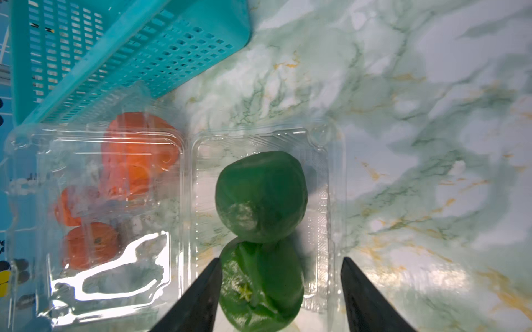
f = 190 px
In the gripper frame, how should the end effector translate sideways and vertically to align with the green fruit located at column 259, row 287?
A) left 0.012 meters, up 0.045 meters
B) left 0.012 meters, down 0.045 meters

B

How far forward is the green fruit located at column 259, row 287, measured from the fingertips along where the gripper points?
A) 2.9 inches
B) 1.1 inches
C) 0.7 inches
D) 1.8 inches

C

